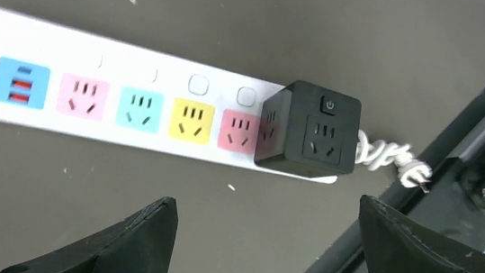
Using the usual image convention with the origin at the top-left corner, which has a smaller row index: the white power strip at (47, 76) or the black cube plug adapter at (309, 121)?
the white power strip
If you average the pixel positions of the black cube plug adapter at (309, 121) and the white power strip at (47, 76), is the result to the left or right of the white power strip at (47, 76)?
right
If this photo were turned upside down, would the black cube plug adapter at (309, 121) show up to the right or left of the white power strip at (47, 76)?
left
